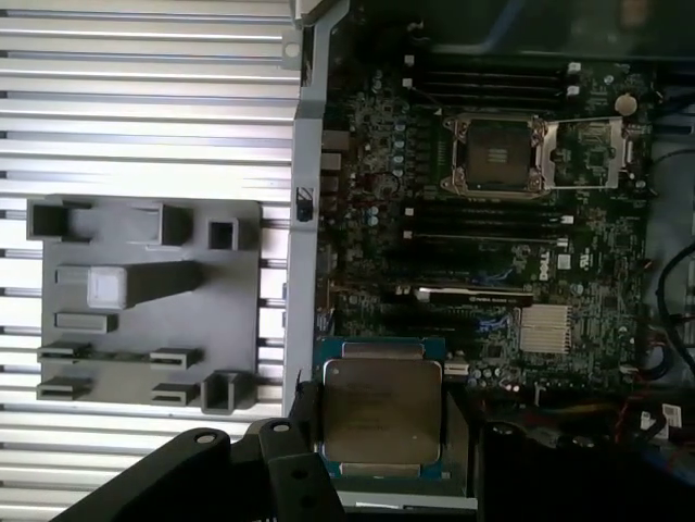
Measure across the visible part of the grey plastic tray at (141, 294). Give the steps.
Real size: about 21.7 cm
Edges: (42, 301), (256, 308)
Size in pixels = sqrt((256 - 42)^2 + (308 - 301)^2) = 214 px
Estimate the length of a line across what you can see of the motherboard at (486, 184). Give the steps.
Real size: about 30.6 cm
Edges: (478, 388), (492, 59)
Size in pixels = sqrt((492 - 478)^2 + (388 - 59)^2) = 329 px
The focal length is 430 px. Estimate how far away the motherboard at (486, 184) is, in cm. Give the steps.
Depth = focal length * real size / size in pixels = 430 * 30.6 / 329 = 40.0 cm
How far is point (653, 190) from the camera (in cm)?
41.0
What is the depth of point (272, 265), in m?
0.428
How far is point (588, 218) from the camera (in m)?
0.400
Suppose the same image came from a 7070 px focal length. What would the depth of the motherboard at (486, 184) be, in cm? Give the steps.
Depth = focal length * real size / size in pixels = 7070 * 30.6 / 329 = 657.6 cm
